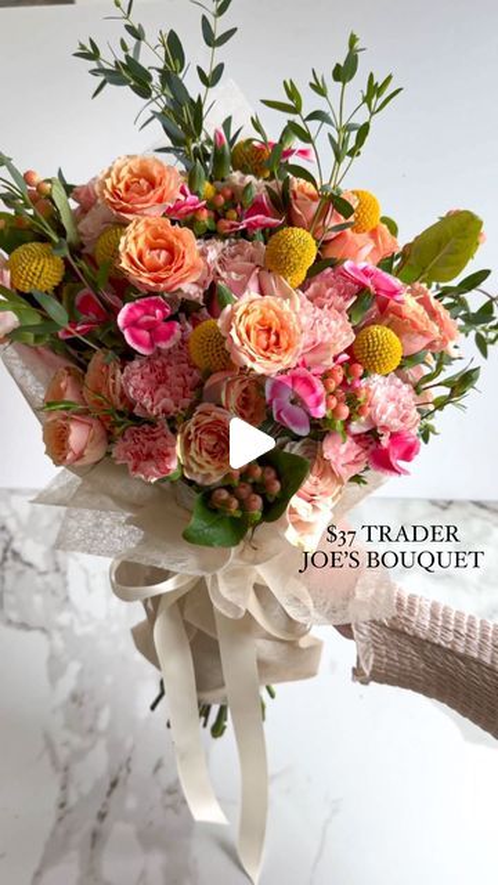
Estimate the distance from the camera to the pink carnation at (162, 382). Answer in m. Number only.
0.734

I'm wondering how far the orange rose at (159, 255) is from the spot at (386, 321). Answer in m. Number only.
0.156

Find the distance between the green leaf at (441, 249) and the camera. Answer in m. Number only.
0.762

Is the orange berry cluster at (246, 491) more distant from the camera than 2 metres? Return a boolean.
False

